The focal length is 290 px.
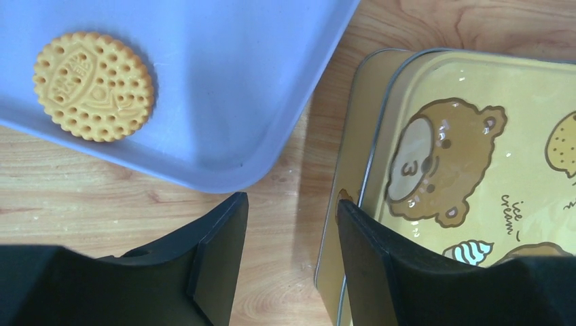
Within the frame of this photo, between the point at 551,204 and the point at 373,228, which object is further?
the point at 551,204

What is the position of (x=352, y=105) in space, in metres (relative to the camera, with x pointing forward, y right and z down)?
(0.163, 0.033, -0.034)

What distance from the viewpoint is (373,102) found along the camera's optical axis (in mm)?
134

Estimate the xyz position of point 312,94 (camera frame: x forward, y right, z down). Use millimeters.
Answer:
(166, 11, -40)

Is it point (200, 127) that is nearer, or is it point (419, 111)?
point (419, 111)

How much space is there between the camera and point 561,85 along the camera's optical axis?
123 mm

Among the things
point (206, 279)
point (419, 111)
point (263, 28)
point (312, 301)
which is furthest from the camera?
point (312, 301)

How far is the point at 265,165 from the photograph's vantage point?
0.535 feet

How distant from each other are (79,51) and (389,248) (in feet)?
0.474

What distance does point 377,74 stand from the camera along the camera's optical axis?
0.136 m

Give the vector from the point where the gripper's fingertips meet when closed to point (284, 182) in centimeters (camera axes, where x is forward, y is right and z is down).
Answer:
(3.4, -0.5, -0.8)

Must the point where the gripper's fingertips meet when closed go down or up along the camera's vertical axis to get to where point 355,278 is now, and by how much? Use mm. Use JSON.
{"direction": "down", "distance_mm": 21}

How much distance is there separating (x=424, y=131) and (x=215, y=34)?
4.17 inches

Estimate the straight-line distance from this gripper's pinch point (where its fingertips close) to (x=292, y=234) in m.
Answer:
0.057

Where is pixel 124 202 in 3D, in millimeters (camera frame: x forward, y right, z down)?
(166, -96, 21)

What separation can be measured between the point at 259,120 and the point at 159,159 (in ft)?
0.188

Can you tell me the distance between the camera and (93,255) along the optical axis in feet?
0.569

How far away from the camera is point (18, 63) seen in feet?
0.419

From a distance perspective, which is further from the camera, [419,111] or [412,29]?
[412,29]

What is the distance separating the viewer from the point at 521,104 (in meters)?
0.124

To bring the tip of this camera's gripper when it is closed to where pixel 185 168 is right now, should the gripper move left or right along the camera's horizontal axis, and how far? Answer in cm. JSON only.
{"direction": "left", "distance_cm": 5.9}

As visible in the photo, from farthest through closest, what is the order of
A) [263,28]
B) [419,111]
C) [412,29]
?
[412,29] → [263,28] → [419,111]

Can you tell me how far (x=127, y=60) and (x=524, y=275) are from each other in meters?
0.149

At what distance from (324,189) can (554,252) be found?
0.130 meters

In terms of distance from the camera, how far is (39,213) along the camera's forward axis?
6.20 inches

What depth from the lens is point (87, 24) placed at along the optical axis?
0.420ft

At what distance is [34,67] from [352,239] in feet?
0.491
